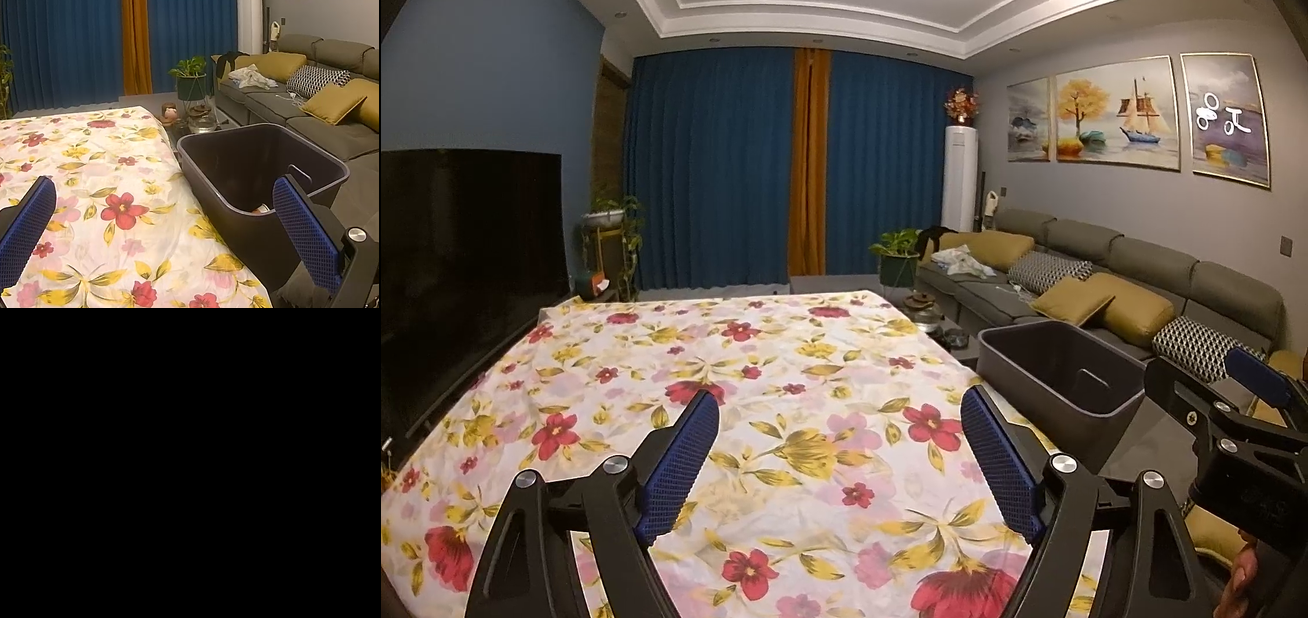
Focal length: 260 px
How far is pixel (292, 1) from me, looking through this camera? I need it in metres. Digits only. 2.70
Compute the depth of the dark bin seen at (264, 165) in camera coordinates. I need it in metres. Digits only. 0.56
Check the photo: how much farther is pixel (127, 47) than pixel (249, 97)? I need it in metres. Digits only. 0.92
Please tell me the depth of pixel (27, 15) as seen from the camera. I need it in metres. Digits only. 2.60
